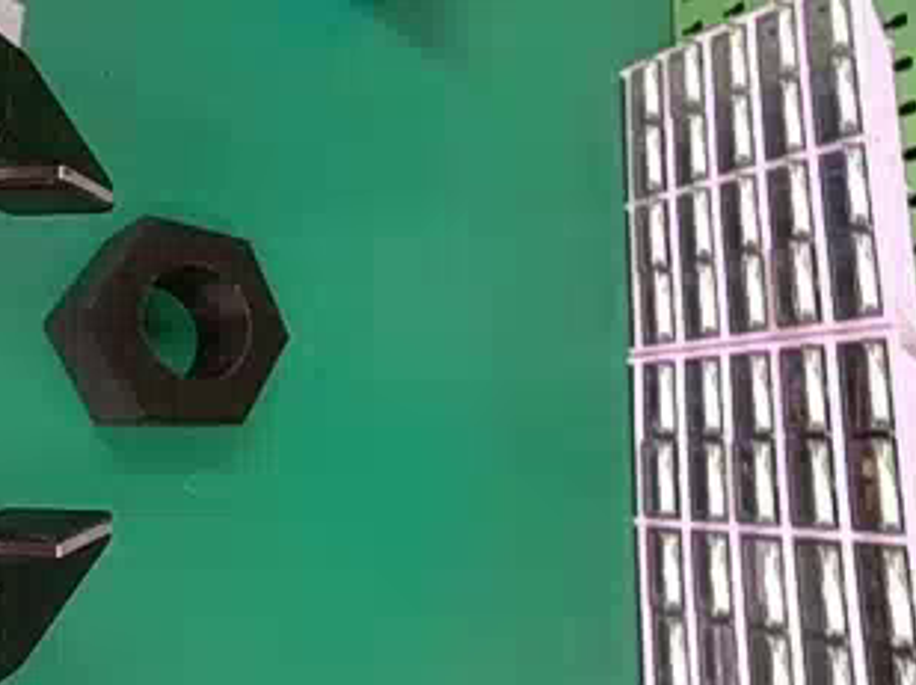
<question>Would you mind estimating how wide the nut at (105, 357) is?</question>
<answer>Maybe 10.0 cm.</answer>
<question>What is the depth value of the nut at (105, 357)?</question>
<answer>The nut at (105, 357) sits about 24.8 cm away.</answer>
